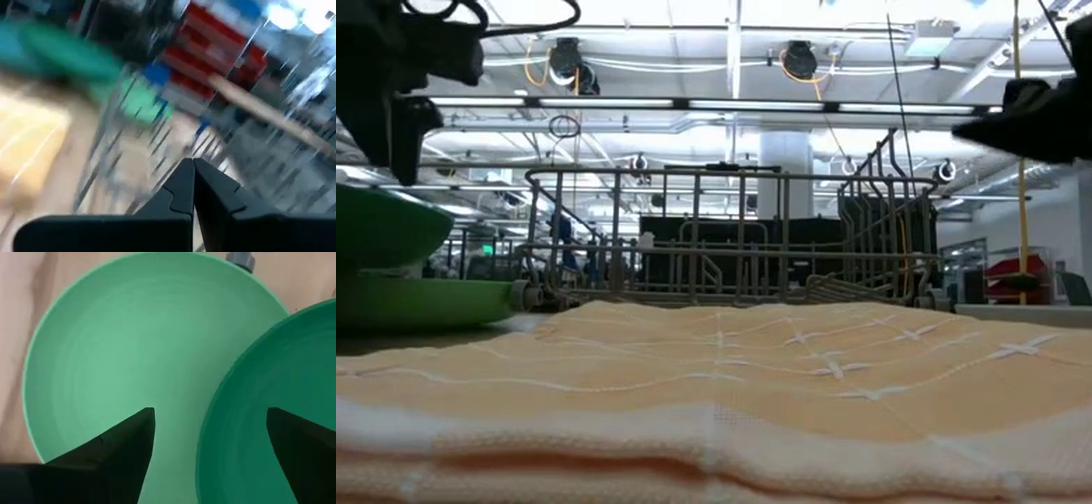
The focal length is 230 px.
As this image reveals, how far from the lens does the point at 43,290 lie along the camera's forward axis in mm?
232

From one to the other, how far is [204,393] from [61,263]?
7.40 inches

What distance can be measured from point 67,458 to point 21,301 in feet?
0.74

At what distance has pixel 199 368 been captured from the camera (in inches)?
9.04

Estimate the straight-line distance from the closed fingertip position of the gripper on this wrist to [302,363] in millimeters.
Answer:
109

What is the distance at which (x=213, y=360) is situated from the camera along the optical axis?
0.23 meters

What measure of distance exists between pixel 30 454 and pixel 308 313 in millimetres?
286

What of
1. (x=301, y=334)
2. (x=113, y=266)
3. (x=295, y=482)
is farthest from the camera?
(x=113, y=266)

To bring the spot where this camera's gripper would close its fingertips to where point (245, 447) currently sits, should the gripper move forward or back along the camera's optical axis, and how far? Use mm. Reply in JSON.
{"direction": "forward", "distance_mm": 71}

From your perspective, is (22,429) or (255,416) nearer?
(255,416)

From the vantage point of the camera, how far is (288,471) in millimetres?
84

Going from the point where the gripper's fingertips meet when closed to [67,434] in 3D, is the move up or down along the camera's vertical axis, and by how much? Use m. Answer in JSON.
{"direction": "down", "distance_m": 0.036}

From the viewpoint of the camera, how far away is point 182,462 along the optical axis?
23.9 cm

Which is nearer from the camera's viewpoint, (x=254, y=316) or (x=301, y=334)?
(x=301, y=334)

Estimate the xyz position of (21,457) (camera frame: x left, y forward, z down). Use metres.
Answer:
(0.151, 0.248, 0.082)

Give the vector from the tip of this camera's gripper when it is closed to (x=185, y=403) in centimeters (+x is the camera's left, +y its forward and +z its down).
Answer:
(0.3, 12.6, 0.6)

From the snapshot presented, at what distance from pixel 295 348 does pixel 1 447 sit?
0.972 feet

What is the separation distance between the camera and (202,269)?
0.21 m

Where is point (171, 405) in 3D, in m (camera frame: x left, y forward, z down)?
(-0.004, 0.235, 0.029)

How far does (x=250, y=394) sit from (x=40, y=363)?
185mm

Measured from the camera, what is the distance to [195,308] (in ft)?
0.74

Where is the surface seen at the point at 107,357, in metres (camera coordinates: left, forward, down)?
(0.059, 0.233, -0.020)

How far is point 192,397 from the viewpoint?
0.763ft

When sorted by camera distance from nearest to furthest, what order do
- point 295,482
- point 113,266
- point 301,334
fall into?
point 295,482
point 301,334
point 113,266

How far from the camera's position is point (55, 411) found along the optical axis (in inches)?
8.99

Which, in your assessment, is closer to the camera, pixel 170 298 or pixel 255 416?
pixel 255 416

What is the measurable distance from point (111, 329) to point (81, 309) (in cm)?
3.1
